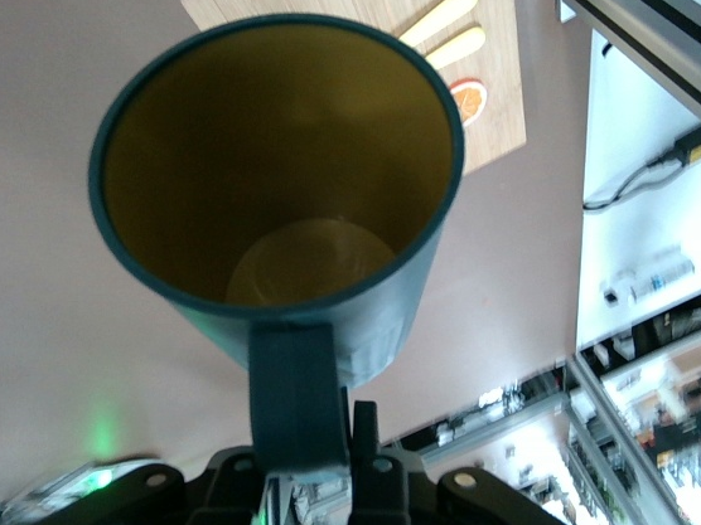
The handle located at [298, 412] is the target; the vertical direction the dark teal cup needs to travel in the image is down.
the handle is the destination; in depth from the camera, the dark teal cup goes closer
